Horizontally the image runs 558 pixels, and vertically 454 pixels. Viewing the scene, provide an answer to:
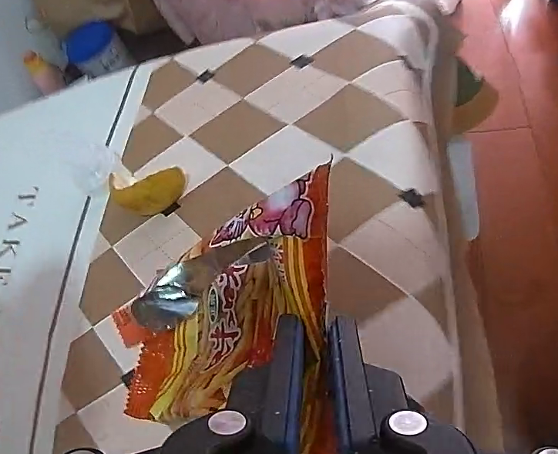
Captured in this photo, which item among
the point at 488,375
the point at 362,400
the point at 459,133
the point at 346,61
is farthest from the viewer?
the point at 459,133

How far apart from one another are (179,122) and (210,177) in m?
0.068

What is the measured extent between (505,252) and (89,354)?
0.595 metres

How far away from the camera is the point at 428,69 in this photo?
360mm

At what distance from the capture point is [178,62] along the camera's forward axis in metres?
0.393

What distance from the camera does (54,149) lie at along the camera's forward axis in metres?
0.405

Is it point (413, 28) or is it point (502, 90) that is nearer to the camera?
point (413, 28)

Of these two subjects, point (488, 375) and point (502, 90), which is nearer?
point (488, 375)

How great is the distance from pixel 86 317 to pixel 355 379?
0.862 ft

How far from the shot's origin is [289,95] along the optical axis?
0.327 metres

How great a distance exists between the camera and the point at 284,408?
0.269ft

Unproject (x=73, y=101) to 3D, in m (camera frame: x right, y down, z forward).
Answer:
(-0.204, -0.121, 0.429)

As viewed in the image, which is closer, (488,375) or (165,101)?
(488,375)

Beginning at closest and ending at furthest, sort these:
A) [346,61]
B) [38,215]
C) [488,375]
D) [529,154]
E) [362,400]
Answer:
[362,400] < [488,375] < [346,61] < [38,215] < [529,154]

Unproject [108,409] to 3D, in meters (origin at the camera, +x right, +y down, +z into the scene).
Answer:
(-0.107, 0.113, 0.269)

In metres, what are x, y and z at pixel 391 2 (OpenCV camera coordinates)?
(0.092, -0.187, 0.360)

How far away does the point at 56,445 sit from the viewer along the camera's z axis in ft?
0.884

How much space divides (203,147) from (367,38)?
14.4 centimetres

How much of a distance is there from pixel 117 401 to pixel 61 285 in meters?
0.105

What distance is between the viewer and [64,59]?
113.3 cm

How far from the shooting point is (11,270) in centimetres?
35.6

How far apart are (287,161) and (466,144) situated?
34.8 cm

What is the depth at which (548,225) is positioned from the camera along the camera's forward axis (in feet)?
2.132
